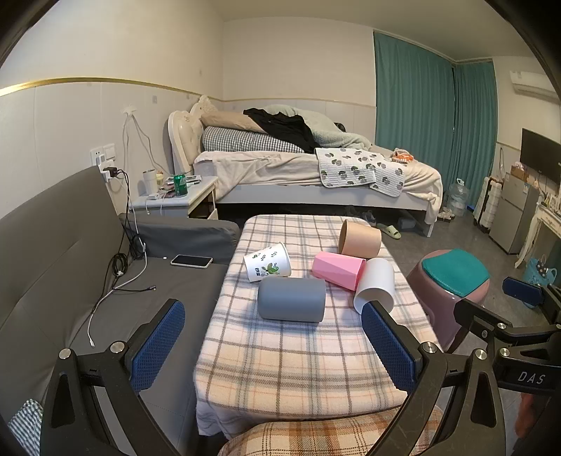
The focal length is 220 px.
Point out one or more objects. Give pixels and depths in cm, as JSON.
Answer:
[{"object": "plaid-covered table", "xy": [298, 368], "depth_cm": 26.4}]

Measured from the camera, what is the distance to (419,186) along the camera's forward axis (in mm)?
1356

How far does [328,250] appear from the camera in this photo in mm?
529

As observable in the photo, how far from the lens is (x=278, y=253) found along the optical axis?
40.8 centimetres

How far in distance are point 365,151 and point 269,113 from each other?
2.831 feet

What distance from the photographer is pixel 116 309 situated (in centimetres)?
56.9

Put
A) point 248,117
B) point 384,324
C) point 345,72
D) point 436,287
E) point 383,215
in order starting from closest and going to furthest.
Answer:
point 384,324, point 436,287, point 248,117, point 383,215, point 345,72

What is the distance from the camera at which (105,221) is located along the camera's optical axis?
674 millimetres

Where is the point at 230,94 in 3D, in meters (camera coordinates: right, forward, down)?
(-0.567, 2.414, -1.987)

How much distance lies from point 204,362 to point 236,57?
10.721 ft

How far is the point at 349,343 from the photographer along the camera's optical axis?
29.6 cm

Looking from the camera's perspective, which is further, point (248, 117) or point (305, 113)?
point (305, 113)

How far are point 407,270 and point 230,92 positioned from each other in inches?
114.21

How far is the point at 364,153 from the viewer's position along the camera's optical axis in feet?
4.761

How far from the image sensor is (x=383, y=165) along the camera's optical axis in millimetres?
1361

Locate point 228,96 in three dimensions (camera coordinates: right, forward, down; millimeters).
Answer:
(-593, 2431, -1963)

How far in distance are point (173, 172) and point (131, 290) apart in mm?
1104

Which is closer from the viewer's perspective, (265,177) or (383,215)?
(265,177)
